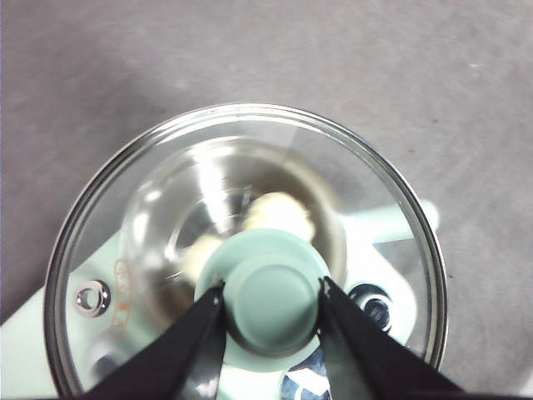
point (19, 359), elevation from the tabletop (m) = 0.085
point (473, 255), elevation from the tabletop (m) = 0.000
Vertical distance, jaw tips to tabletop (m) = 0.273
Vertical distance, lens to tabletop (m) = 0.399
